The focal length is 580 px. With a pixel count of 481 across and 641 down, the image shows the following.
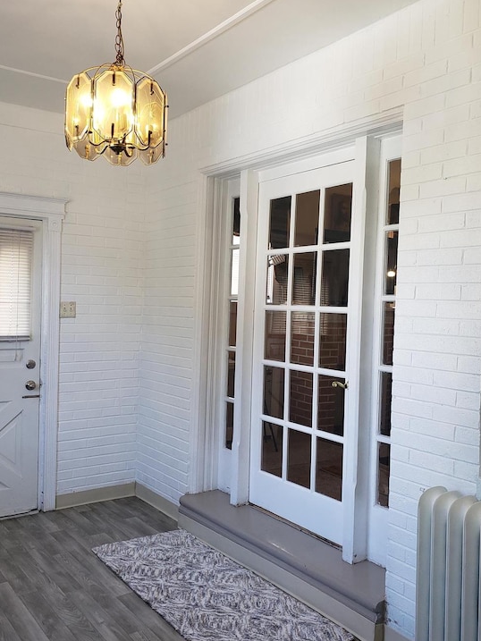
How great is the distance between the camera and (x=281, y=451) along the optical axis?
3.45 m

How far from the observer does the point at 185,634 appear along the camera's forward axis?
102 inches

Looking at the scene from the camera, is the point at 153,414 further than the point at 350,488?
Yes

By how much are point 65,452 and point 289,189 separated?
7.89 feet

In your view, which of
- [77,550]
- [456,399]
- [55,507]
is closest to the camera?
[456,399]

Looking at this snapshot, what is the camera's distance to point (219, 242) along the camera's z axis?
12.7 feet

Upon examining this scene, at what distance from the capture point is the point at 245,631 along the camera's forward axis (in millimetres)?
2608

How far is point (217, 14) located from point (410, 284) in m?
1.48

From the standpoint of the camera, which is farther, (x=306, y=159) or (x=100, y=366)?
(x=100, y=366)

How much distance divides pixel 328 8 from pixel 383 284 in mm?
1280

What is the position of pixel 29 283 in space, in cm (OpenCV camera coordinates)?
(-145, -25, 397)

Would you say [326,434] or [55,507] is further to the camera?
[55,507]

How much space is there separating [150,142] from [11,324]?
2452 millimetres

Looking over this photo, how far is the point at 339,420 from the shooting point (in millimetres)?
3058

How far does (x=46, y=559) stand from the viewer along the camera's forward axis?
10.8 feet

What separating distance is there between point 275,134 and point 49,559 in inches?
107

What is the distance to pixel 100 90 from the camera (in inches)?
70.9

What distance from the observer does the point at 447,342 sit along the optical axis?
232 cm

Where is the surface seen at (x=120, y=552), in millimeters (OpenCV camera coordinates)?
(-695, 1342, 3374)

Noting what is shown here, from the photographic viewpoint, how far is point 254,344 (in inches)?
143

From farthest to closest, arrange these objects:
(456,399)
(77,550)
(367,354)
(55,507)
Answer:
(55,507), (77,550), (367,354), (456,399)

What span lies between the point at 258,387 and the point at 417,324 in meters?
1.38

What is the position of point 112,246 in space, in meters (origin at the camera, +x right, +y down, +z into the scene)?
(-0.95, -0.55, 4.27)
